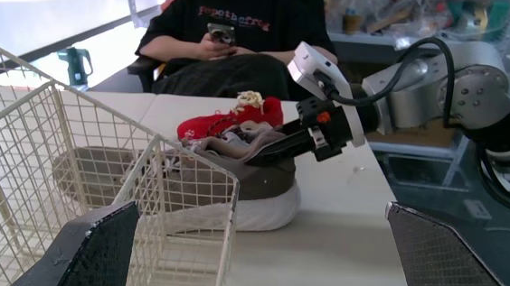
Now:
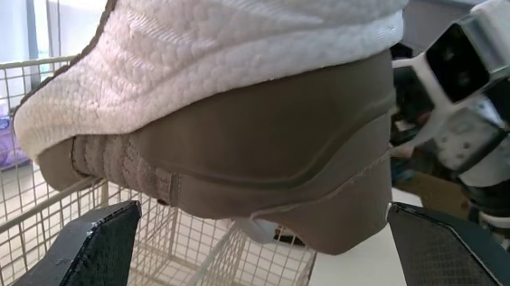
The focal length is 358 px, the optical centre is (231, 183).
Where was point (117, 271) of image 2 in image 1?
on the gripper
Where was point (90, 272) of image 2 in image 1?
on the gripper
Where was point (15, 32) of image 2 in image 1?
out of view
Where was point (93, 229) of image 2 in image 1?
on the gripper
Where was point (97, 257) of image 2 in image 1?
on the gripper
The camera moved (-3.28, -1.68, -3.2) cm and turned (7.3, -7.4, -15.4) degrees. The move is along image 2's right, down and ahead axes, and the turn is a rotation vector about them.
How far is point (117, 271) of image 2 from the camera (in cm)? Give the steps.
Match in image 1: it moves with the camera, so can't triangulate
Estimated depth ≈ 8.3 cm
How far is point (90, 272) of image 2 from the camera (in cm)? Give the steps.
Match in image 1: it moves with the camera, so can't triangulate
Estimated depth ≈ 6.9 cm
